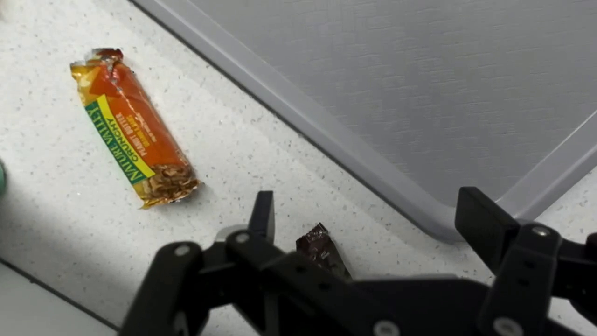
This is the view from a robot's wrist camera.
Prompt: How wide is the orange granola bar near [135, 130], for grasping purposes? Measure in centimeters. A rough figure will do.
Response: about 4 cm

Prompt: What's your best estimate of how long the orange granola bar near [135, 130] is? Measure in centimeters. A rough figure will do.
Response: about 12 cm

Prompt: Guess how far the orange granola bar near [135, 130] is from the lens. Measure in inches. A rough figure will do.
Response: about 10 in

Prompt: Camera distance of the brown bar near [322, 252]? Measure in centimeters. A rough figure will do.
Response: about 26 cm

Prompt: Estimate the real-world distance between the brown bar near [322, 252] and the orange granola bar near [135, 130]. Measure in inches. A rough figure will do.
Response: about 6 in

